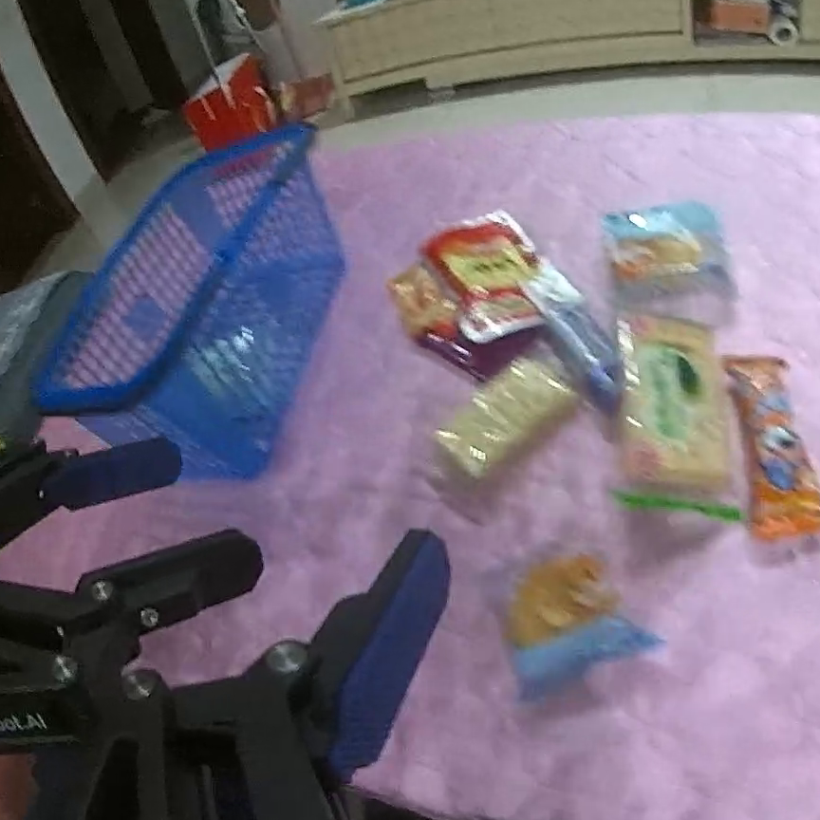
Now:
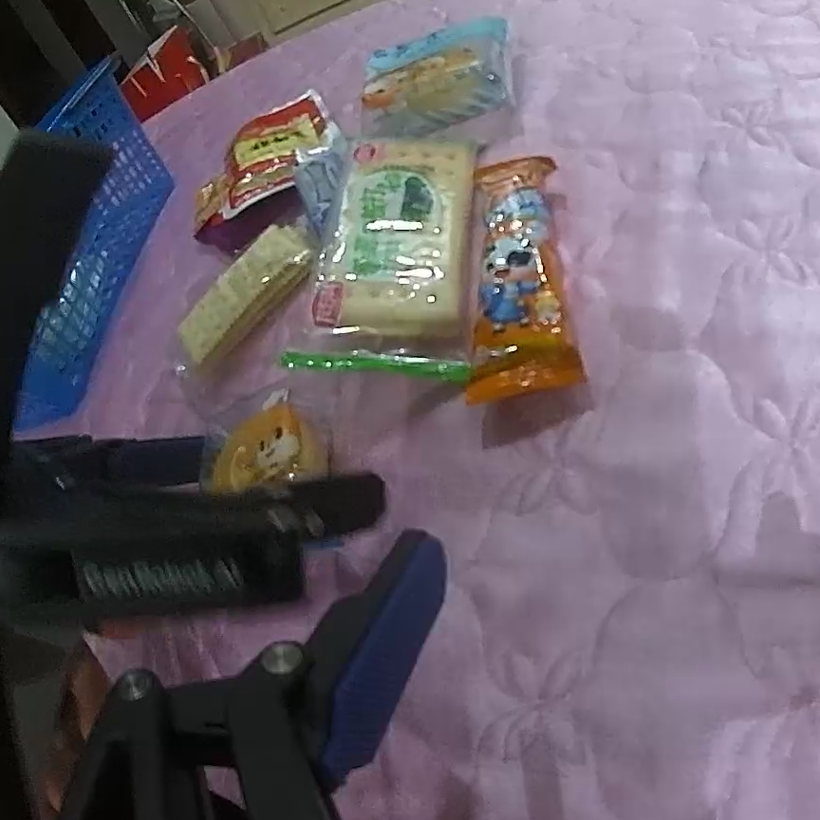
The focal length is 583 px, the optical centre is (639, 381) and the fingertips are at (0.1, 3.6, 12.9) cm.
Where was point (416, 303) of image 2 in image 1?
[707, 462]
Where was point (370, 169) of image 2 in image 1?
[644, 341]
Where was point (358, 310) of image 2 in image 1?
[673, 468]
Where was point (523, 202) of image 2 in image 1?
[780, 400]
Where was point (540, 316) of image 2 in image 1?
[807, 486]
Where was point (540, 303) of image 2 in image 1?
[804, 477]
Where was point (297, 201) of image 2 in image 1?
[549, 342]
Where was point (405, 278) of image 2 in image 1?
[695, 442]
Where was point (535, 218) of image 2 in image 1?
[789, 413]
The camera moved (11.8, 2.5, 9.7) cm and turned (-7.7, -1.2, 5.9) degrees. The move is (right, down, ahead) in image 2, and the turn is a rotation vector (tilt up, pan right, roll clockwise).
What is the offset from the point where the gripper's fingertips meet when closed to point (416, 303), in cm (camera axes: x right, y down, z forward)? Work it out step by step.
Same point in image 1: (707, 462)
Lens distortion: small
Corrected for the turn = (707, 462) rotated by (7.7, 1.2, -5.9) degrees = (723, 375)
Parallax in x = 723 - 416 = 307 px
Pixels from centre = 723 - 639 = 84 px
Depth = (focal length · move right - pixels from centre · move ahead) / parallax = (583 · 11.8 - 84 · 9.7) / 307 = (6879.4 - 814.8) / 307 = 6064.6 / 307 = 19.8 cm
Right of the camera ≈ -8.0 cm
Down from the camera ≈ -2.8 cm
From the fingertips = (right, down, depth) - fingertips = (-8.0, -2.8, 19.8) - (0.1, 3.6, 12.9) = (-8.1, -6.4, 6.9) cm
If I closed now, would that point be between the fingertips? no
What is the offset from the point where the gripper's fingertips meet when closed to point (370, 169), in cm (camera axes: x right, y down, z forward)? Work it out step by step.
Same point in image 1: (644, 341)
Lens distortion: too large to triangulate
Depth by eye ≈ 21.4 cm
Right of the camera ≈ -11.3 cm
Down from the camera ≈ -8.9 cm
From the fingertips = (right, down, depth) - fingertips = (-11.3, -8.9, 21.4) - (0.1, 3.6, 12.9) = (-11.4, -12.5, 8.5) cm
If I closed now, would that point be between the fingertips? no
